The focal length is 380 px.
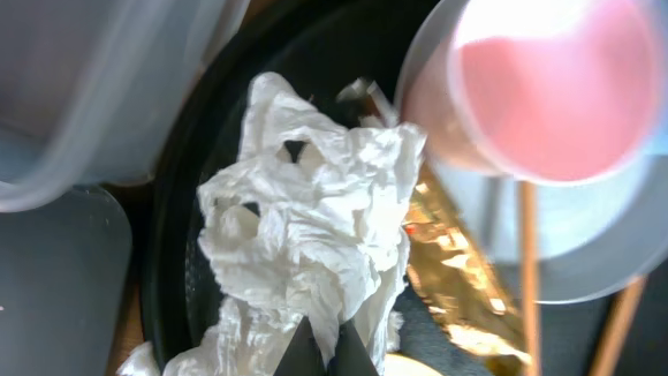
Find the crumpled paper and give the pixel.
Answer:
(305, 207)

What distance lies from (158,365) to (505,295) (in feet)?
0.565

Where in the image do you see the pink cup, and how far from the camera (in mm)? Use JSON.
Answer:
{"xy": [537, 85], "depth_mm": 140}

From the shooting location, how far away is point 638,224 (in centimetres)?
22.4

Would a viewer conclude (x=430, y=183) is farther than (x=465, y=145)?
Yes

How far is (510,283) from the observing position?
201 mm

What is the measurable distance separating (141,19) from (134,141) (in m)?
0.056

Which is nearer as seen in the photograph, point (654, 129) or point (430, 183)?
point (654, 129)

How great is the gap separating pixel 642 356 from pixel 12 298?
1.153 feet

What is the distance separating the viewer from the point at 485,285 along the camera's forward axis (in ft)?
0.609

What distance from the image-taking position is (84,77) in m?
0.166

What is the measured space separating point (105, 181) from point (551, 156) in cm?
18.7

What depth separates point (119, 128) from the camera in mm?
169

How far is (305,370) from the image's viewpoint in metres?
0.063

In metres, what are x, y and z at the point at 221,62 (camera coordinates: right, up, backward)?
(-0.053, 0.059, -0.176)

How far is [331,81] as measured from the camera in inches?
7.81

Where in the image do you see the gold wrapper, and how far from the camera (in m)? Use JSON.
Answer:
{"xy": [456, 275], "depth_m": 0.182}

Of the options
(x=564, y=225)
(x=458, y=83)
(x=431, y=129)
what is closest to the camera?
(x=458, y=83)

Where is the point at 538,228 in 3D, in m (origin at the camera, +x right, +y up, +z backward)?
(0.121, -0.024, -0.221)

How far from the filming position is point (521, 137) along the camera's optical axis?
13.6 cm
